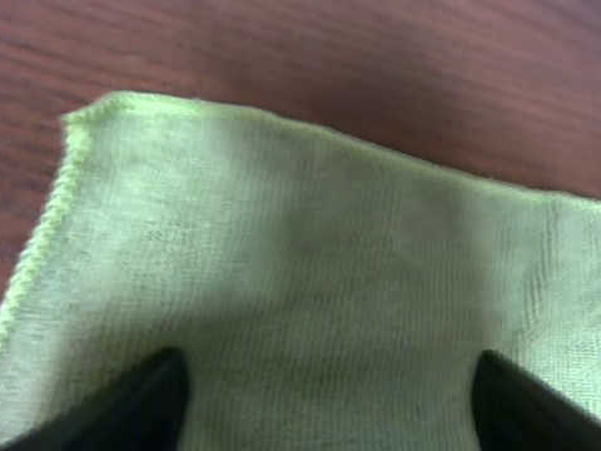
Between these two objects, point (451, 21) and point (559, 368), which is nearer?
point (559, 368)

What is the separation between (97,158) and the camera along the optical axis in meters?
0.111

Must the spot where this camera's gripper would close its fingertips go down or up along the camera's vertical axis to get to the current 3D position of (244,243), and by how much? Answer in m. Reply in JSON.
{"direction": "up", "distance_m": 0.029}

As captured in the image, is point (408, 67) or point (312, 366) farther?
point (408, 67)

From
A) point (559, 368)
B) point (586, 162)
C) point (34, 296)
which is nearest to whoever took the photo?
point (34, 296)

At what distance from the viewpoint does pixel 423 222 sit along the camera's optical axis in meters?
0.127

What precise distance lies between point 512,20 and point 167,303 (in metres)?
0.169

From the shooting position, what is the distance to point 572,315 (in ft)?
0.429

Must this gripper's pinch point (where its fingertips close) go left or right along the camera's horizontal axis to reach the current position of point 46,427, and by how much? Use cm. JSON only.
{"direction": "left", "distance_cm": 4.2}

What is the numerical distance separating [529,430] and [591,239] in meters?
0.106

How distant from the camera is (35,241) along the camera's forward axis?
4.04 inches

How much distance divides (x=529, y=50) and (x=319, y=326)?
0.139 meters

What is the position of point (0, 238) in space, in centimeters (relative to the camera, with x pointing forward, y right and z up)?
(10.1, -7.2, -0.3)

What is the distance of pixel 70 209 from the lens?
0.106 m

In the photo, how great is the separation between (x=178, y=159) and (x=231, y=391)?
63 millimetres

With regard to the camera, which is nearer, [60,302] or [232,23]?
[60,302]

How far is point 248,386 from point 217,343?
13 mm

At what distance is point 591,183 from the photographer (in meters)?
0.147

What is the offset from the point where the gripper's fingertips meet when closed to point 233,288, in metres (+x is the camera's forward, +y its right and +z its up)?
(0.015, -0.023, 0.017)

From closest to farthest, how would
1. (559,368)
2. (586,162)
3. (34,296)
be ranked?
1. (34,296)
2. (559,368)
3. (586,162)

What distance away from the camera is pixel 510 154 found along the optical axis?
142 millimetres

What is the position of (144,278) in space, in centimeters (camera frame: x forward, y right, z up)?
(10.6, -3.9, -1.4)

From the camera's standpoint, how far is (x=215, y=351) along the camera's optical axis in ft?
0.345

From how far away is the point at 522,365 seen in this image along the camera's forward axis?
0.122 meters

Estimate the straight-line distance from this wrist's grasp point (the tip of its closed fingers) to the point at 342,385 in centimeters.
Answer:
1.9

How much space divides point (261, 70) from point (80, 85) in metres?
0.051

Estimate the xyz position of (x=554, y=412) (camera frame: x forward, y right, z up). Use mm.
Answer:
(61, 40, -30)
